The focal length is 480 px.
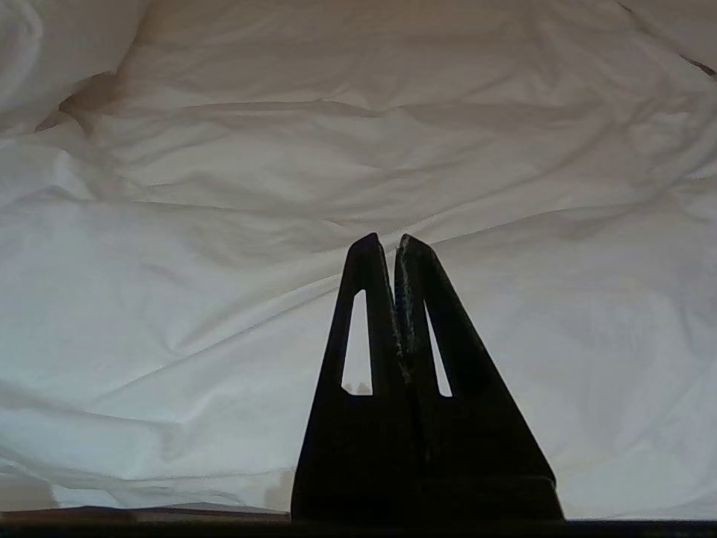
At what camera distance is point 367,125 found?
1.878 feet

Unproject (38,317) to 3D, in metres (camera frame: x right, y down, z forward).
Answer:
(-0.229, 0.034, 0.340)

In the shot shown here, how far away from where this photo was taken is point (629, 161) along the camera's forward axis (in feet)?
1.767

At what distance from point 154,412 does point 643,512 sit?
0.351 meters

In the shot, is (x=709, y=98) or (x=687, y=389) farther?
(x=709, y=98)

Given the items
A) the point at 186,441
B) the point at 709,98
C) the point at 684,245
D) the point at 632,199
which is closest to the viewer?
the point at 186,441

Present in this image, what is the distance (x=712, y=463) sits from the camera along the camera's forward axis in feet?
1.157

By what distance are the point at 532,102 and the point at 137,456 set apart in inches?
23.97

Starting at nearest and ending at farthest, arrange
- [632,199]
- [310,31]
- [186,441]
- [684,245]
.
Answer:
[186,441] → [684,245] → [632,199] → [310,31]

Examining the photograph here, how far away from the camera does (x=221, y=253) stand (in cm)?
37.9

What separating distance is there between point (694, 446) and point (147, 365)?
40.0cm

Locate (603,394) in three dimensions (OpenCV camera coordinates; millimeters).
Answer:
(173, 89, 340)

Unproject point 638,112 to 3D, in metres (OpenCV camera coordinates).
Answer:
(0.364, -0.205, 0.624)

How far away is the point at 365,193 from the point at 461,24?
1.829 feet

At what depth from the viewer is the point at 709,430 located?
1.156ft

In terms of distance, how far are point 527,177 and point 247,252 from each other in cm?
29.6

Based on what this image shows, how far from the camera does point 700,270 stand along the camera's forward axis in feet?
1.264

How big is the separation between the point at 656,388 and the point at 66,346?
42.4 cm

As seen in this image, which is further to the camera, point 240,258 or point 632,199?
point 632,199

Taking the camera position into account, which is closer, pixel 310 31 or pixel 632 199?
pixel 632 199

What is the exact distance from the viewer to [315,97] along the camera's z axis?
2.152ft

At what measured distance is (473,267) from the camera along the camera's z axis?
0.363 metres

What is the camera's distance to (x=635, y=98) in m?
0.650
